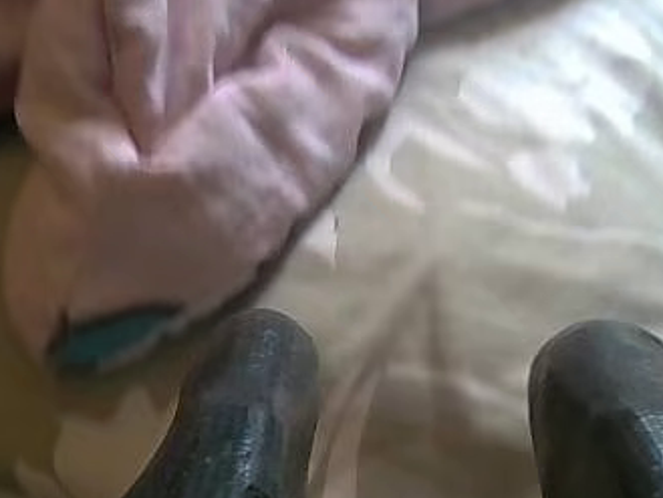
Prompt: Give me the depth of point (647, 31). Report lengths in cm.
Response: Around 34.8cm.

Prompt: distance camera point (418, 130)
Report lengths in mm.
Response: Around 287mm.

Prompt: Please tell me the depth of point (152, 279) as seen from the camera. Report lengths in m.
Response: Around 0.219m.

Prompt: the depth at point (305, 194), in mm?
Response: Around 250mm.

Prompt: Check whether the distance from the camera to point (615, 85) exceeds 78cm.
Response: No.

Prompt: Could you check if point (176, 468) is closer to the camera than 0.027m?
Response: No.

